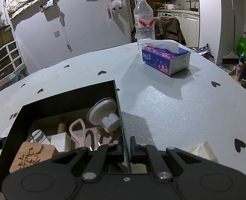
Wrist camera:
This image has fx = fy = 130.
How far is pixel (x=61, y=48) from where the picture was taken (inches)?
40.7 inches

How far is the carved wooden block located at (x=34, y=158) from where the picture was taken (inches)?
5.2 inches

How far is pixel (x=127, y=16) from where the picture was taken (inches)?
37.4 inches

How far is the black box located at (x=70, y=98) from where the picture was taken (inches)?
8.1 inches

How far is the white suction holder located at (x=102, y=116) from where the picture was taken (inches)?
7.4 inches

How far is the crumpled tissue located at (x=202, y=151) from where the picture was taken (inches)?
5.5 inches

